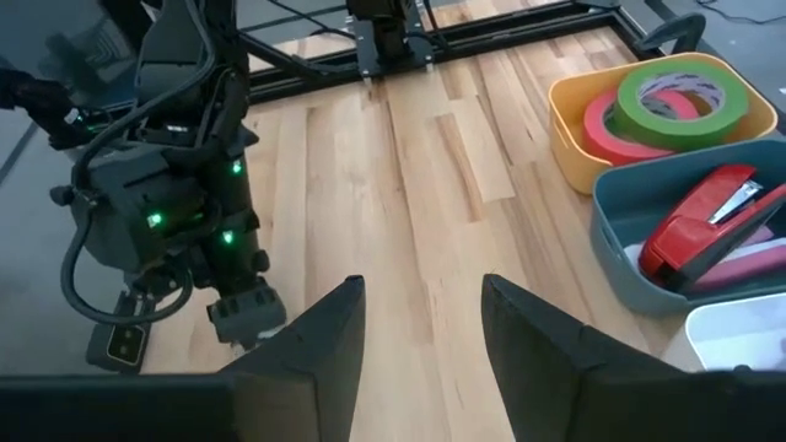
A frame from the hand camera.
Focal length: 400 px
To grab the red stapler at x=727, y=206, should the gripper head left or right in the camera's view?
right
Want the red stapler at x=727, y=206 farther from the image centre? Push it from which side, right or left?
left
